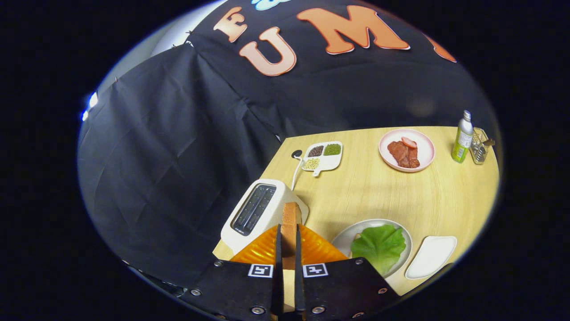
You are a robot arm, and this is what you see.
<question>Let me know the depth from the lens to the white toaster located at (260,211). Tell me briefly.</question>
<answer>Somewhere near 29.6 centimetres.</answer>
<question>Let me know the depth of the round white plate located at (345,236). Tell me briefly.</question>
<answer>Somewhere near 29.7 centimetres.</answer>
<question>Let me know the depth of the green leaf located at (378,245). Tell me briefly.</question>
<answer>Somewhere near 22.7 centimetres.</answer>
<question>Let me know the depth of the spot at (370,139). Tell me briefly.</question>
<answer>Somewhere near 52.2 centimetres.</answer>
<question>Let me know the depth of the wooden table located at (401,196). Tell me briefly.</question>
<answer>Somewhere near 30.8 centimetres.</answer>
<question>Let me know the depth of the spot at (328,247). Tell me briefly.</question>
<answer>Somewhere near 9.3 centimetres.</answer>
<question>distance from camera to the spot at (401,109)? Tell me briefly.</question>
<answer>Somewhere near 45.6 centimetres.</answer>
